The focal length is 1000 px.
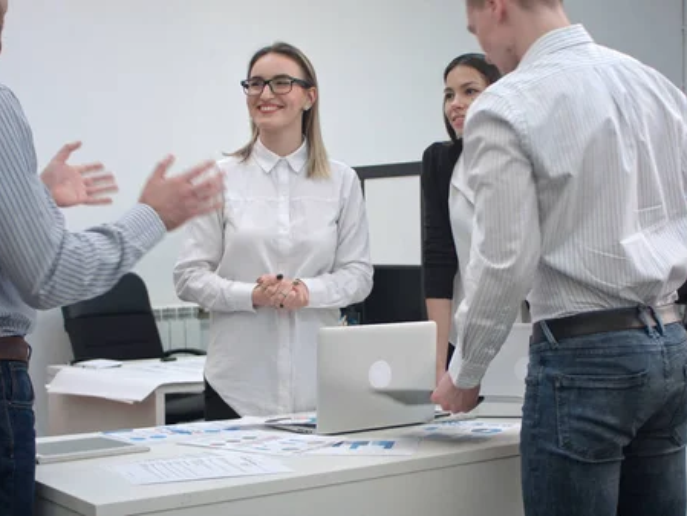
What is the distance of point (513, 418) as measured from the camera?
7.52 ft

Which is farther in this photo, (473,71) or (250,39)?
(250,39)

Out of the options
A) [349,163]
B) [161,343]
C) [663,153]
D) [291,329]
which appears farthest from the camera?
[349,163]

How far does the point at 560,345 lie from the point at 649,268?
0.19 m

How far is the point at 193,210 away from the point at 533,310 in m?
0.59

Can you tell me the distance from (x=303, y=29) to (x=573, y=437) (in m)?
4.57

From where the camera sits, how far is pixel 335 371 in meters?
2.05

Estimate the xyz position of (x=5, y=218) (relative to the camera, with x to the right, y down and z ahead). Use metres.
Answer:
(-0.46, -0.05, 1.38)

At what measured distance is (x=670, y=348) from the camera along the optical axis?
64.3 inches

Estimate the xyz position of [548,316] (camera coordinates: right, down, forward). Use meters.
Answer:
(0.34, 0.10, 1.63)

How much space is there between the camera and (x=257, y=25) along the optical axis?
221 inches

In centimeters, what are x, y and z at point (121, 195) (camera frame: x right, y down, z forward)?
(-114, -32, 516)

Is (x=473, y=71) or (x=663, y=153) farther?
(x=473, y=71)

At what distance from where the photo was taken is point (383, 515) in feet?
5.92

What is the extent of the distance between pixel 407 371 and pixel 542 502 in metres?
0.59

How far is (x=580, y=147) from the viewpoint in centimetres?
159

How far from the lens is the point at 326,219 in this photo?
8.49 ft

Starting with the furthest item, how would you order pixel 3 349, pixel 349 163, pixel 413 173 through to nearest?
pixel 349 163 > pixel 413 173 > pixel 3 349

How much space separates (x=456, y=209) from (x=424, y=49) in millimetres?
4036

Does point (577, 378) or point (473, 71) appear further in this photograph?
point (473, 71)

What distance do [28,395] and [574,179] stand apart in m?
0.91

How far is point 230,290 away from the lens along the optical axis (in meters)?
2.47

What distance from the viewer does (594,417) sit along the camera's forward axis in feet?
5.07
